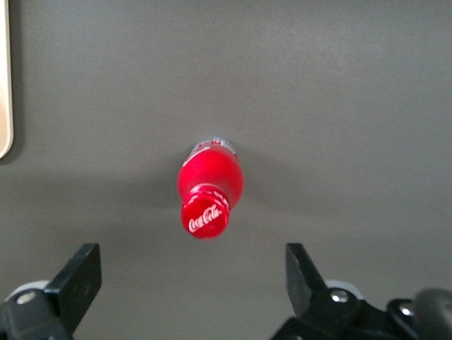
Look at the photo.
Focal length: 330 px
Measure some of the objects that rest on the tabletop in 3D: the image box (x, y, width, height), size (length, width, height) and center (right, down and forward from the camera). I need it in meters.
red coca-cola bottle: [177, 137, 67, 102]; [0.047, 0.040, 0.174]; [-0.012, 0.001, 0.268] m

